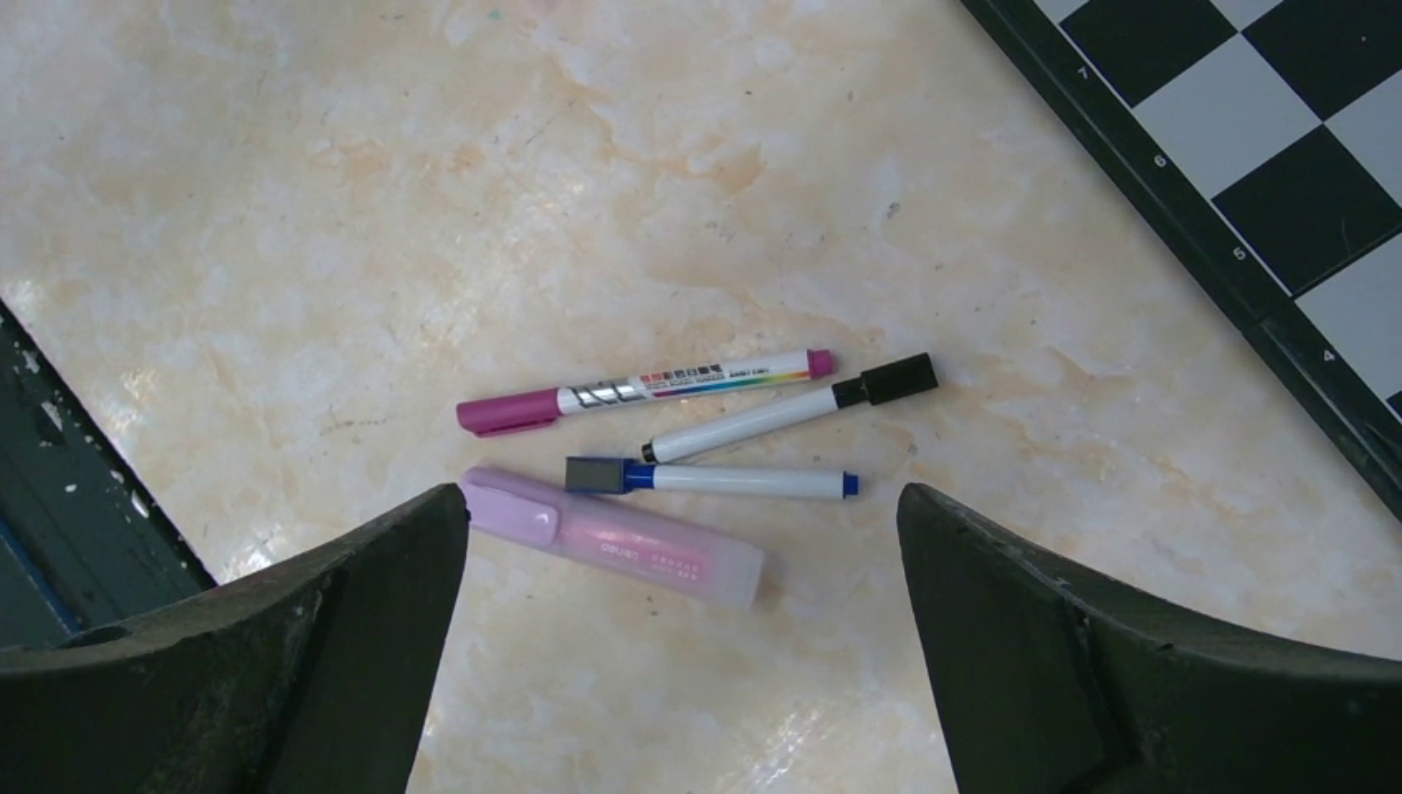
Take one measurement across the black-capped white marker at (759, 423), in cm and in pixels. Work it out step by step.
Physical span ≈ 10.3 cm
Edge pixels: (645, 459), (930, 370)
Span in pixels = √((930 − 645)² + (459 − 370)²) = 299 px
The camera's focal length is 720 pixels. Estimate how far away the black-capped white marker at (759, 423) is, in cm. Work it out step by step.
Distance from the camera = focal length × physical span ÷ span in pixels = 720 × 10.3 ÷ 299 = 24.8 cm
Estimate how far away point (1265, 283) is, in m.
0.20
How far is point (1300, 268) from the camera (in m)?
0.20
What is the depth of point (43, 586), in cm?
32.2
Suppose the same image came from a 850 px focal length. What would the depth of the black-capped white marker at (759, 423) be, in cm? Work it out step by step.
Distance from the camera = focal length × physical span ÷ span in pixels = 850 × 10.3 ÷ 299 = 29.3 cm
